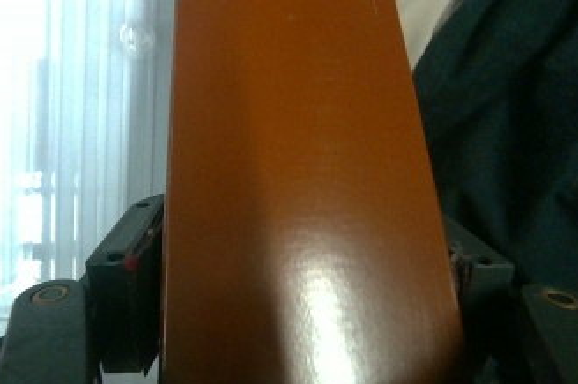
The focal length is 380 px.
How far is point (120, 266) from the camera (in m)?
0.071
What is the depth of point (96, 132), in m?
0.176
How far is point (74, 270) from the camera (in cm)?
17.9
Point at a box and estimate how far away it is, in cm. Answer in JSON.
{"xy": [295, 219], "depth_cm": 7.5}
